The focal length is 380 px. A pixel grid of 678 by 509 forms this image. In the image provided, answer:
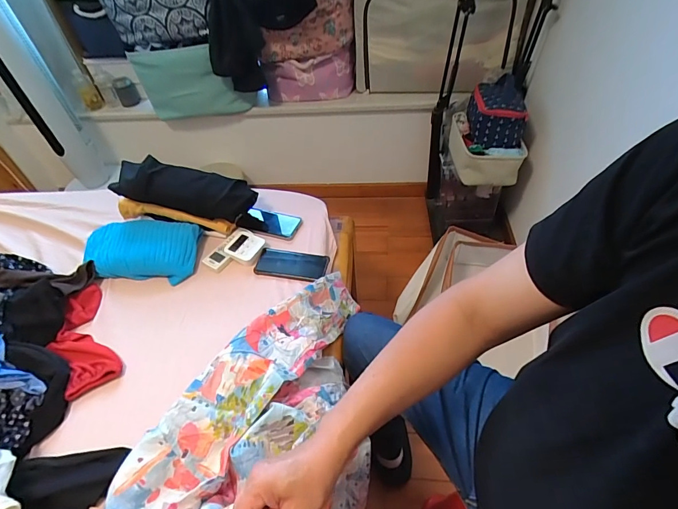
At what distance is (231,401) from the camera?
59.6cm

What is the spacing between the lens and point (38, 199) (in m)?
1.145

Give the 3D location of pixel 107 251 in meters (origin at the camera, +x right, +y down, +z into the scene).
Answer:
(-0.553, -0.008, 0.900)

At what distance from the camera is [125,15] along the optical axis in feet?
4.399

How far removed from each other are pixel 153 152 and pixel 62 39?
0.528 metres

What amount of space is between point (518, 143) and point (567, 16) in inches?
14.00

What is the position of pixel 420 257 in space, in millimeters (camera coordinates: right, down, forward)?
(331, 11, 1538)

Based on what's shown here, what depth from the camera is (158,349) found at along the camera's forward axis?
0.765 meters

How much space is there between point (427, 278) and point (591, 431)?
3.417 feet

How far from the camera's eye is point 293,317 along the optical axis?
728 mm

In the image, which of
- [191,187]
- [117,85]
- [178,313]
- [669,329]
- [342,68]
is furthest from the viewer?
[117,85]

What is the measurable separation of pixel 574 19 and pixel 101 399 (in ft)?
4.974

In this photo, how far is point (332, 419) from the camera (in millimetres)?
431

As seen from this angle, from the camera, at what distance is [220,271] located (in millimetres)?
863

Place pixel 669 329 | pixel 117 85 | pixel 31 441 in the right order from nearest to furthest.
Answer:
pixel 669 329, pixel 31 441, pixel 117 85

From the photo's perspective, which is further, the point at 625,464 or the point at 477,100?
the point at 477,100

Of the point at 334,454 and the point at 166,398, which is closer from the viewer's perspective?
the point at 334,454

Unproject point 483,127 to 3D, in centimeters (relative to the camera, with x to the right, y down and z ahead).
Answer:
(44.0, -38.8, 115.2)

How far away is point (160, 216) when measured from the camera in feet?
3.144

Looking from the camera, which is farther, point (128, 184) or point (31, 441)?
point (128, 184)

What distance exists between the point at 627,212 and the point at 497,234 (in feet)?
4.145

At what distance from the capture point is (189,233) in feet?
3.023

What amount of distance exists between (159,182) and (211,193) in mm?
123
